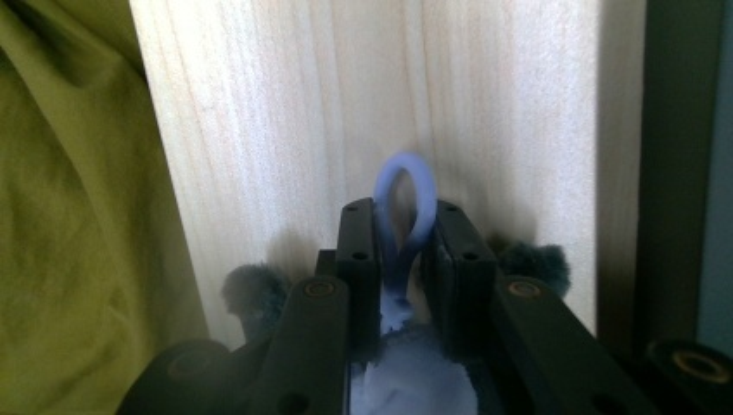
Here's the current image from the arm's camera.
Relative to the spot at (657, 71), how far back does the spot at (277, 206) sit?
Just about 3.3 cm.
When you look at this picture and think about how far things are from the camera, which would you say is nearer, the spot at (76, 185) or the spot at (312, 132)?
That's the spot at (312, 132).
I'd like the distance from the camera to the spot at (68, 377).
The spot at (68, 377) sits about 22.0 cm away.
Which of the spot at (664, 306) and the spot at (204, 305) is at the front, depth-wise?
The spot at (664, 306) is closer to the camera.
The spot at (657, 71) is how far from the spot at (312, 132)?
Roughly 8.6 cm in a straight line.
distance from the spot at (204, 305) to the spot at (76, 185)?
That's roughly 10.6 cm.
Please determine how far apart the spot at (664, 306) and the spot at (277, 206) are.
11.1 cm
